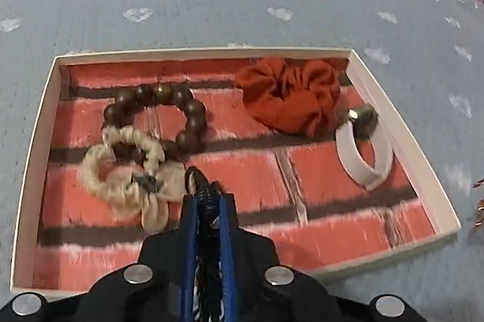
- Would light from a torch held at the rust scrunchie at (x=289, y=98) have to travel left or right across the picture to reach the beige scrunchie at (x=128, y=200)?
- left
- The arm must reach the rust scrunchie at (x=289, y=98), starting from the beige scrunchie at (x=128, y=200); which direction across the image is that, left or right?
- right
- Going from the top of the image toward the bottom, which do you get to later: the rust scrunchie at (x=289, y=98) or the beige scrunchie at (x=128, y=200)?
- the beige scrunchie
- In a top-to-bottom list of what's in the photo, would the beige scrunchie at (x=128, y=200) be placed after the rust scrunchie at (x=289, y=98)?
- yes
